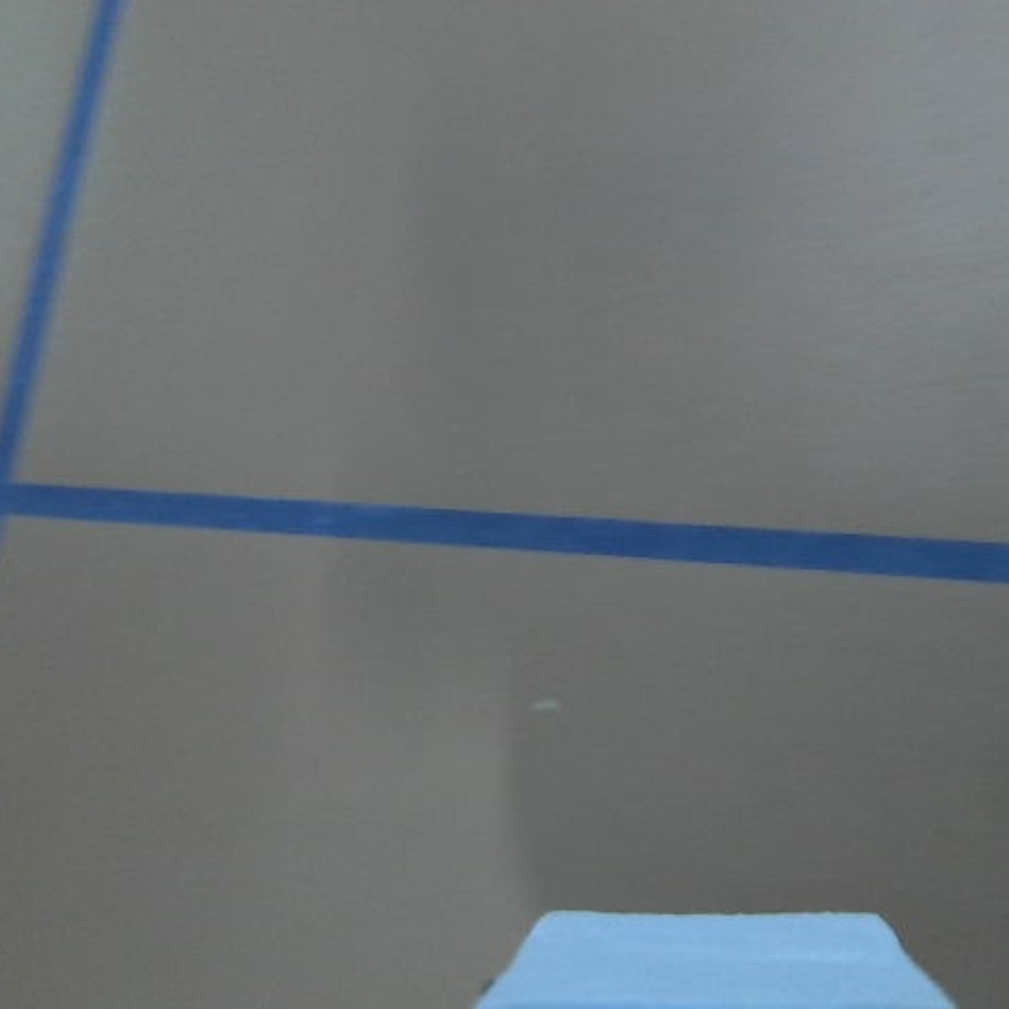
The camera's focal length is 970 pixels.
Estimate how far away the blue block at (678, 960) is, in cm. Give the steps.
Real size: about 6.3 cm
Opposite edges: (516, 960), (909, 960)
Size in pixels = 909 - 516 = 393 px
Depth = focal length * real size / size in pixels = 970 * 6.3 / 393 = 15.5 cm
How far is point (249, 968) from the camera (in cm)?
25.3
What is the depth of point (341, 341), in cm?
28.3
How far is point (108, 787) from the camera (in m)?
0.269
